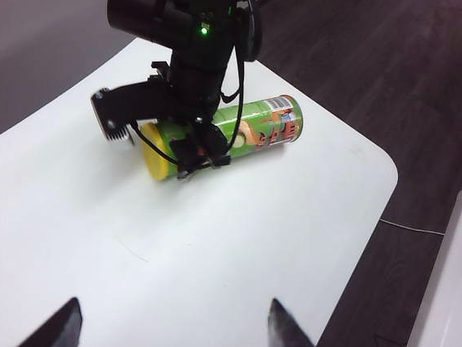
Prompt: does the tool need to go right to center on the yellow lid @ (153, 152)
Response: No.

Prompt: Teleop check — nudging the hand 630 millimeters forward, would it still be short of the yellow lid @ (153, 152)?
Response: No.

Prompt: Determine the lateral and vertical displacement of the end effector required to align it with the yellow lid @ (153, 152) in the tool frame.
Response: 58 millimeters left and 113 millimeters down.

